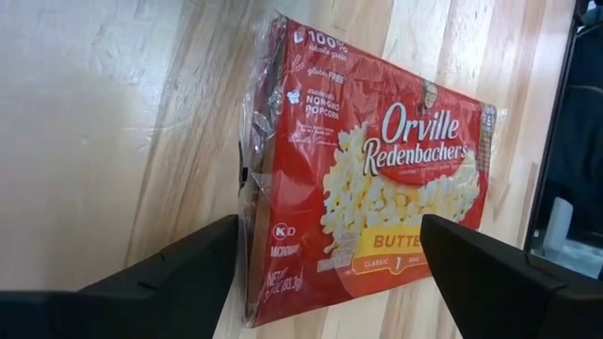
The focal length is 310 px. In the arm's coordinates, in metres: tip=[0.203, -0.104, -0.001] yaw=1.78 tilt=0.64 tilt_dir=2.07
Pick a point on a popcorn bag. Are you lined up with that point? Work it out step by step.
Popcorn bag: pixel (365, 140)
Where the gripper would land if it went straight down: (332, 225)
Offset right in the picture: about 0.014 m
Offset up in the picture: about 0.030 m
Picture right, in the arm's axes = (cos(yaw), sin(yaw)) = (cos(1.78), sin(1.78)) = (-0.208, 0.978)
Picture up, in the arm's axes = (-sin(yaw), cos(yaw)) = (-0.978, -0.208)
Move = offset right * picture right + offset up * picture up = 0.014 * (-0.208, 0.978) + 0.030 * (-0.978, -0.208) = (-0.032, 0.007) m
Target = tip + move = (0.203, -0.104) + (-0.032, 0.007) = (0.171, -0.097) m
Distance to move = sqrt((-0.032)^2 + 0.007^2) = 0.033 m
Lined up (within 0.02 m)? 0.033 >= 0.02, so no
